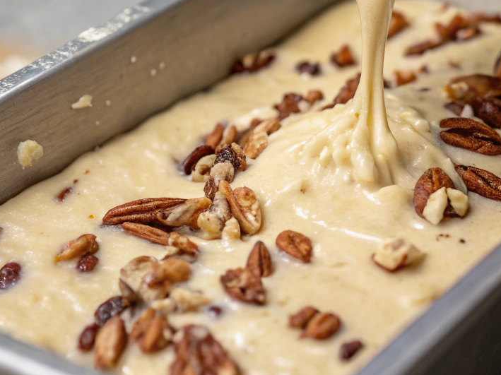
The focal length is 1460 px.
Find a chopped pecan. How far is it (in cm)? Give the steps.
Position in the image: (162, 237)
Opposite edges: (122, 224), (198, 249)
Size in the image = sqrt((198 - 122)^2 + (249 - 224)^2) = 80 px
Physical size ≈ 2.5 cm
Distance = focal length * physical size / size in the image = 1460 * 2.5 / 80 = 45.6 cm
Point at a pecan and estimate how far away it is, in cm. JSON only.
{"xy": [485, 89], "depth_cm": 51.9}
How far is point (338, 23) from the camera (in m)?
0.584
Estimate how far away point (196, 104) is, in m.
0.533
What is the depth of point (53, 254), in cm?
45.6
